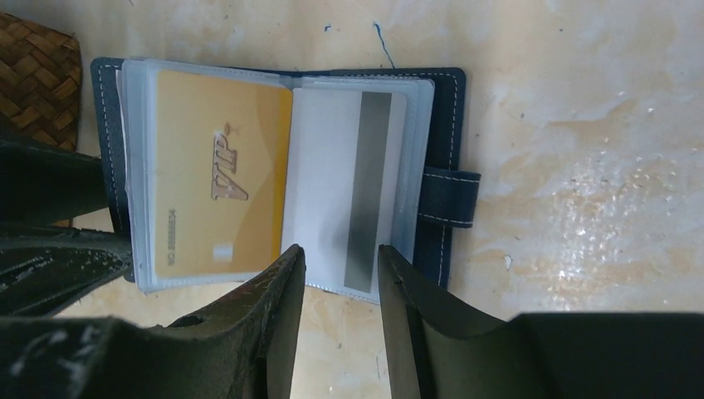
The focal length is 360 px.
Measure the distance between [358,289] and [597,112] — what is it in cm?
11.8

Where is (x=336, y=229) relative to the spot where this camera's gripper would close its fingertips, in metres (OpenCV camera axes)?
(-0.003, -0.008, 0.012)

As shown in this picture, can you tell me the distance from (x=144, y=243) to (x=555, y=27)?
7.11 inches

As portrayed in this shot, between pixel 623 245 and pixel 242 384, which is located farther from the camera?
pixel 623 245

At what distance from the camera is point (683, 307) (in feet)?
0.43

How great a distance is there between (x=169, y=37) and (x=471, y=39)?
156mm

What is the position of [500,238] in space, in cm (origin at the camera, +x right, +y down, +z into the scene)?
(6.1, 1.5, 14.9)

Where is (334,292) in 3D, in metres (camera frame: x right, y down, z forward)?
(-0.008, 0.042, 0.167)

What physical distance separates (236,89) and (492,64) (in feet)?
0.34

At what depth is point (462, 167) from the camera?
0.15 meters

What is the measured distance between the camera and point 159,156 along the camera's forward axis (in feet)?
0.46

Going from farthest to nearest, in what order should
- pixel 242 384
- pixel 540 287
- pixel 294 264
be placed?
pixel 540 287, pixel 294 264, pixel 242 384

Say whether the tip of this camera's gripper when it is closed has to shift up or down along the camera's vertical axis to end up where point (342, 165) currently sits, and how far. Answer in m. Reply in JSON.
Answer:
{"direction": "up", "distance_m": 0.036}

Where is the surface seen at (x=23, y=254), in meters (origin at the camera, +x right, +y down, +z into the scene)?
(-0.120, 0.019, 0.129)

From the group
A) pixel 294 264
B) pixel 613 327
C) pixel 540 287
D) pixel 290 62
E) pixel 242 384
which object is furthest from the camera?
pixel 290 62

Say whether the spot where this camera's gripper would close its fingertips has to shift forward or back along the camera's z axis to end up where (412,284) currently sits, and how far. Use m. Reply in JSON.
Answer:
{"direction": "back", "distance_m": 0.052}

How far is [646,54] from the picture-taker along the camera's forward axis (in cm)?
12.3

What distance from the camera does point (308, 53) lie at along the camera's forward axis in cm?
16.6

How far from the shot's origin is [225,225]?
159 millimetres

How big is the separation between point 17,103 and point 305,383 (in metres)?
0.21

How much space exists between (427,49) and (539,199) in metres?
0.08

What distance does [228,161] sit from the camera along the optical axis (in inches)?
6.04

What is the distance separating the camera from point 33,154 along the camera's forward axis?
6.12 inches

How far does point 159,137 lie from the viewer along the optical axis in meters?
0.14

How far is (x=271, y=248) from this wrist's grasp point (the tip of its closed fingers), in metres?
0.04

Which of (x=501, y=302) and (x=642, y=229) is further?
(x=501, y=302)
